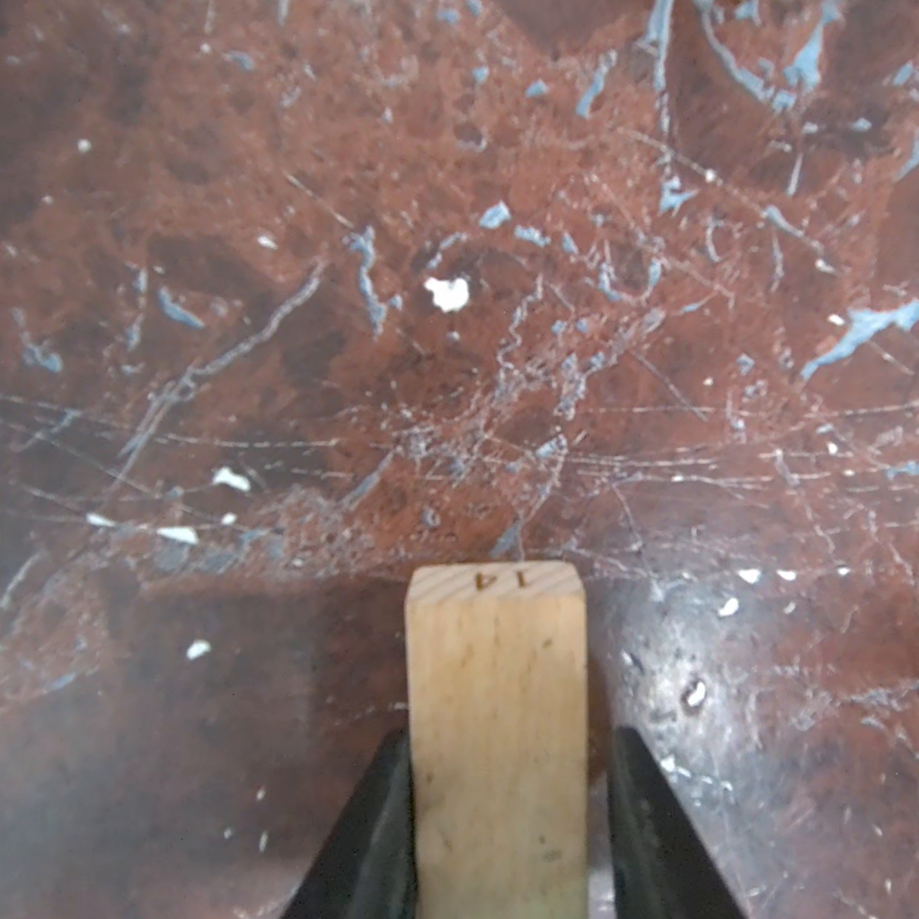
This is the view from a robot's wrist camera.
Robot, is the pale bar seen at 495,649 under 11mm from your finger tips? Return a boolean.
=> false
